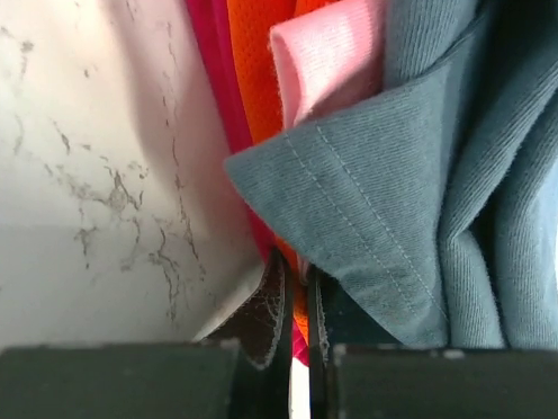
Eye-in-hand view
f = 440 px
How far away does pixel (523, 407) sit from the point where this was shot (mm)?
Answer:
Depth: 30 mm.
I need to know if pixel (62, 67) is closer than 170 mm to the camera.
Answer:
Yes
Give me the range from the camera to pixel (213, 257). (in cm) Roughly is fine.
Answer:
Pixel (213, 257) sits about 13 cm away.
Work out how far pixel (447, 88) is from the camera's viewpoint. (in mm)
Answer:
I'd say 77 mm.
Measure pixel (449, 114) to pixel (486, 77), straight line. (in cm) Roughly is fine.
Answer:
Best guess: 1 cm.
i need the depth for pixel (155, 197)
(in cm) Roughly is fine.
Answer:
Close to 10 cm.
